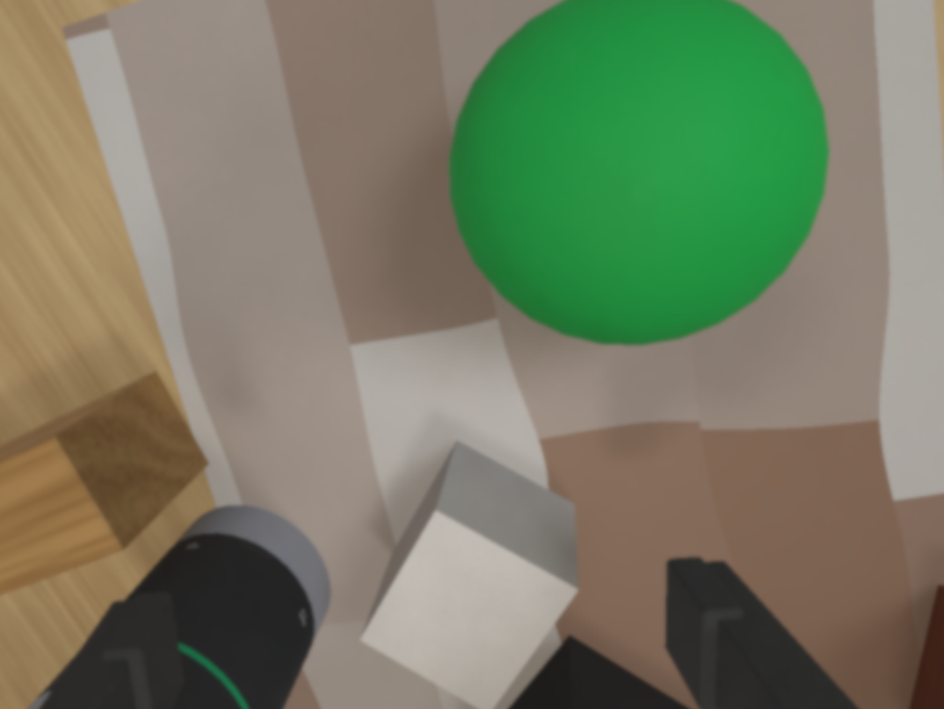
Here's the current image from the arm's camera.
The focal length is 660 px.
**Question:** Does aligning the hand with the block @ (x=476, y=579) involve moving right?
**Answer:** yes

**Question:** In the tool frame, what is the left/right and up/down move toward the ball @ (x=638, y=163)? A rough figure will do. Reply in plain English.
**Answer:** Needs 30 millimetres to the right and 87 millimetres up to point at the ball @ (x=638, y=163).

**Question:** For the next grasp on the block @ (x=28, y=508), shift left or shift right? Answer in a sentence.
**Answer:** The answer is left.

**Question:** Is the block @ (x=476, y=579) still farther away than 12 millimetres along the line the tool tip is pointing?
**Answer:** yes

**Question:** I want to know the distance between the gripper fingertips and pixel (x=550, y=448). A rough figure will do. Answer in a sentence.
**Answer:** Distance is 68 millimetres.

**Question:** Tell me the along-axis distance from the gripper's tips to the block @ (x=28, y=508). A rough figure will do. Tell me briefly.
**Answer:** Approximately 43 millimetres.

